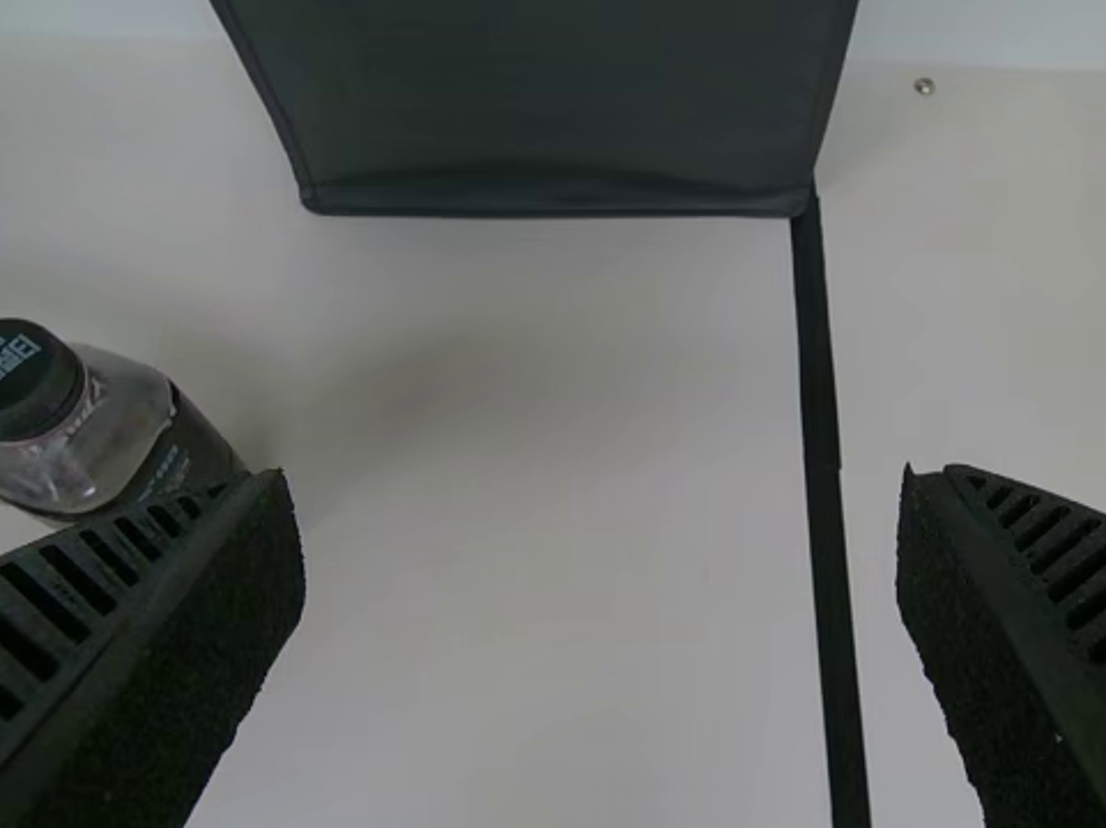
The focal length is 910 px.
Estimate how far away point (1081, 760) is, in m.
0.069
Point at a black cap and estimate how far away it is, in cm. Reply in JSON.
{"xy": [10, 380], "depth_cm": 29.3}
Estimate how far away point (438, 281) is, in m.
0.509
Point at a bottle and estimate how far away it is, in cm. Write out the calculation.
Pixel: (81, 431)
Opposite edges: (50, 520), (113, 354)
Size in pixels = sqrt((113 - 50)^2 + (520 - 354)^2) = 178 px
Physical size: about 6.4 cm
Distance = focal length * physical size / size in pixels = 910 * 6.4 / 178 = 32.7 cm
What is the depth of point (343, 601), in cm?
43.1
